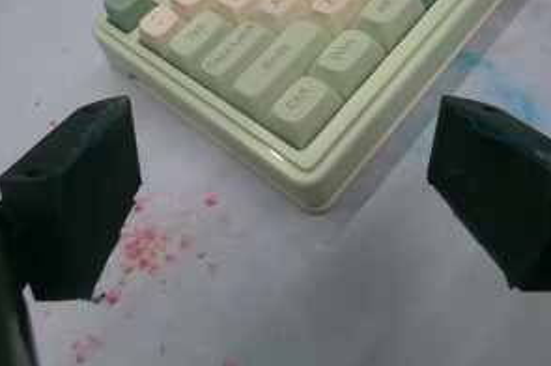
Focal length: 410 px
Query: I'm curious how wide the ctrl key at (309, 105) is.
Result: 2.2 centimetres
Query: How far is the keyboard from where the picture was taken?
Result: 14.7 centimetres
